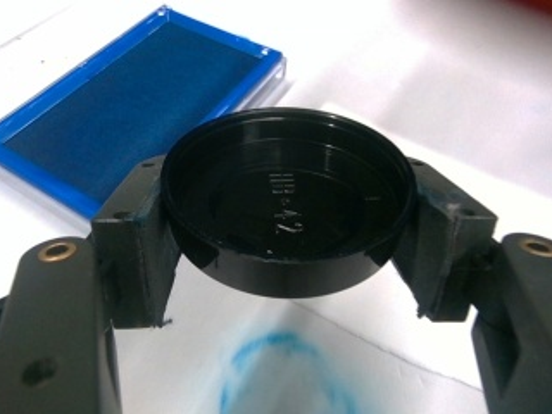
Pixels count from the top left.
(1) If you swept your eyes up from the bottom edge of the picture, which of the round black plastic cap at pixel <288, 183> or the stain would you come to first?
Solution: the stain
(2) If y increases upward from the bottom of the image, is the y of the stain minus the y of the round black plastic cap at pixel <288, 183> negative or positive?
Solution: negative
